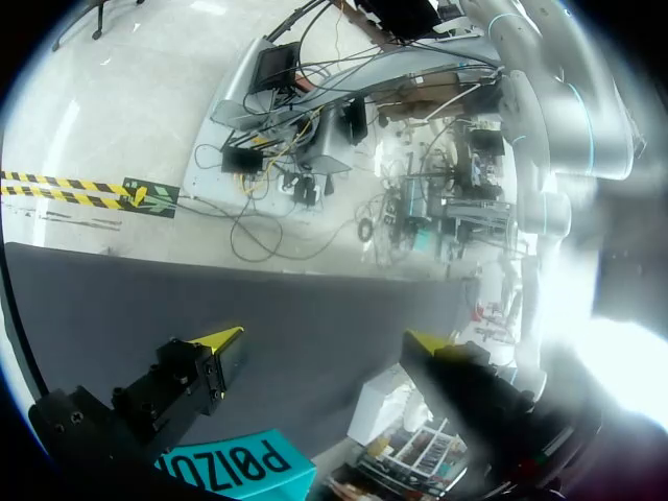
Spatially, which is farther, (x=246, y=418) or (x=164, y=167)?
(x=164, y=167)

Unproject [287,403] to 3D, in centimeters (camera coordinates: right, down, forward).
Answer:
(-9.4, 36.4, 43.8)

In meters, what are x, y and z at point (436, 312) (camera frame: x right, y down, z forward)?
(0.665, 0.360, 1.176)

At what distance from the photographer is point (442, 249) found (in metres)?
2.988

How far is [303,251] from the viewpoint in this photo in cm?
138.2

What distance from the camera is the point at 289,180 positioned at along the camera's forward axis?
3.590 ft

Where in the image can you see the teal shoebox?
(231, 464)

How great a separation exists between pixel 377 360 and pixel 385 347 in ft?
0.201

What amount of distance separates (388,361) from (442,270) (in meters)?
2.788

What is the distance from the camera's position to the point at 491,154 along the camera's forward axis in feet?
5.909

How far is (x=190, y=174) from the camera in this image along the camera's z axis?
77.9 centimetres

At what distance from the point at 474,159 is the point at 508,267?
3.604 feet

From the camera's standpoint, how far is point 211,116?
73.9cm

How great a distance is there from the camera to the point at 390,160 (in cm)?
200.6

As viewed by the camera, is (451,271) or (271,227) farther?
(451,271)

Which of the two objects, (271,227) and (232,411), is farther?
(271,227)

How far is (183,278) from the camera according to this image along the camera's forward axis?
274mm

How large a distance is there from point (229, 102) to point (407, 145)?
2.186 m
